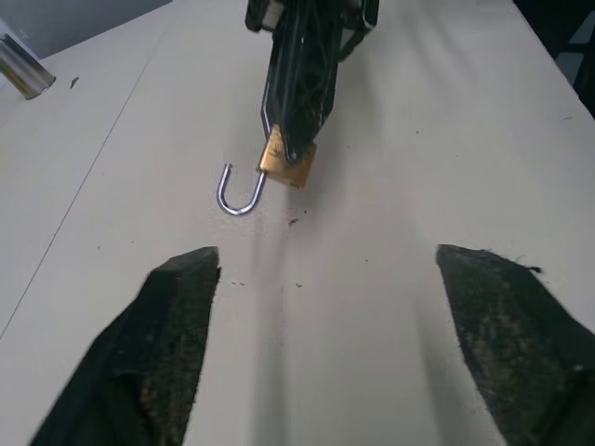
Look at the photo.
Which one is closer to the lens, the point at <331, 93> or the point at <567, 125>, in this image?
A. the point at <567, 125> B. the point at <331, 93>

B

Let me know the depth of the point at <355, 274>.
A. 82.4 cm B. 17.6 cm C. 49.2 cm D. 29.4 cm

B

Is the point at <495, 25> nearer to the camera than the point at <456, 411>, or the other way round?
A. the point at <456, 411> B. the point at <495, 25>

A

